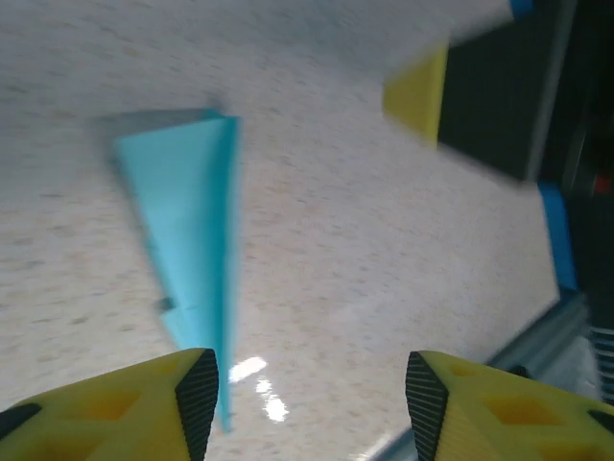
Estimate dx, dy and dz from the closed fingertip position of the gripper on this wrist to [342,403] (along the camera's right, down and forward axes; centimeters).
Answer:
(2.6, 10.3, 20.1)

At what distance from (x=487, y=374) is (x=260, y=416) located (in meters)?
0.22

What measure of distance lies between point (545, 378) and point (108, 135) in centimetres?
56.4

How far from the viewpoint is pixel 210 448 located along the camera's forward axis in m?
0.23

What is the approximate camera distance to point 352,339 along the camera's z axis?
0.994ft

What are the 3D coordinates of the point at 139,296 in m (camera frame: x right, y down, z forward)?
(-0.096, 0.038, 0.214)

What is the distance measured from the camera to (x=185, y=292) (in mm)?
217

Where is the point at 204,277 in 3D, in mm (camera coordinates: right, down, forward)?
(-61, 28, 223)

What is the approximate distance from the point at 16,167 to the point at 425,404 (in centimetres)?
21.1

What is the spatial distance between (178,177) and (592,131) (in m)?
0.19

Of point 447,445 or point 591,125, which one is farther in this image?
point 591,125

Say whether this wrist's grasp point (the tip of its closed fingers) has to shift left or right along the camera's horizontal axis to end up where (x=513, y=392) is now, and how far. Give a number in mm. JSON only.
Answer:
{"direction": "right", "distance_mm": 37}

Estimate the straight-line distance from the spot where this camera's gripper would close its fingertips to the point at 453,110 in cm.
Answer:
9.8

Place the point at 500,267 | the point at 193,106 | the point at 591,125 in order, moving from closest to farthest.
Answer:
1. the point at 591,125
2. the point at 193,106
3. the point at 500,267

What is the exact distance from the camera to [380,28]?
33.7 cm

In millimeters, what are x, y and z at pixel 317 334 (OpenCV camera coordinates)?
(8, 79, 283)

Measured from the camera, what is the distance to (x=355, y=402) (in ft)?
0.99

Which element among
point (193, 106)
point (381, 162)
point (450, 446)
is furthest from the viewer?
point (381, 162)

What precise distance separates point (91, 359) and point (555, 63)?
0.24 m

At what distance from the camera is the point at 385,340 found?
324mm

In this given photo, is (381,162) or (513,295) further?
(513,295)

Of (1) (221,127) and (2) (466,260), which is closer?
(1) (221,127)

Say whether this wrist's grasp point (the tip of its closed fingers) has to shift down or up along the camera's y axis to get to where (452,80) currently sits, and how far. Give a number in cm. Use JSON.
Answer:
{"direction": "up", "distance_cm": 8.6}

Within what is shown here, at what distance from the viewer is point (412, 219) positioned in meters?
0.35

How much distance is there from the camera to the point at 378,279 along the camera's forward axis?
32.2 cm

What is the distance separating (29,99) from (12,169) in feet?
0.12

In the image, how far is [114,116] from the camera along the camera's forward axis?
0.21 metres
